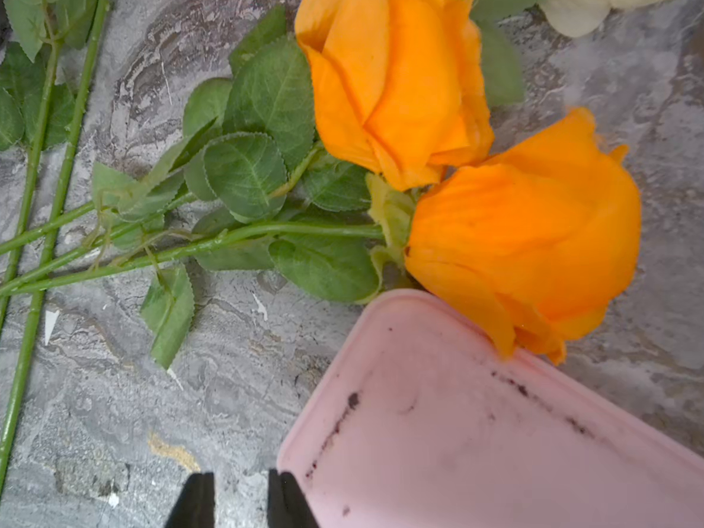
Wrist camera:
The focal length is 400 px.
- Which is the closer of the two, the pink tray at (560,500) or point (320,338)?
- The pink tray at (560,500), by the look of it.
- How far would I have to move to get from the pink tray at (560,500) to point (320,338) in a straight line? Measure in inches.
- It comes to 3.7 inches.
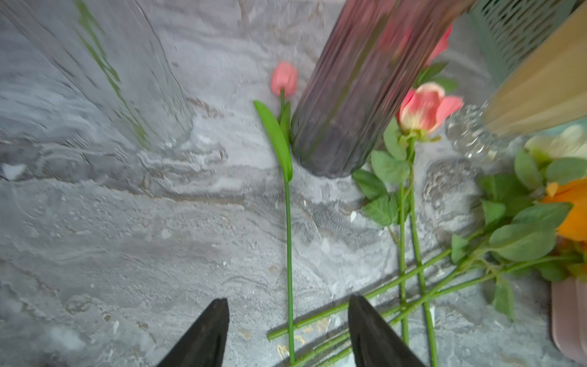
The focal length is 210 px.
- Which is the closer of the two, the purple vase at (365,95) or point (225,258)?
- The purple vase at (365,95), by the look of it.
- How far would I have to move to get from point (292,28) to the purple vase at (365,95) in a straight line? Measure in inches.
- It comes to 10.6 inches.
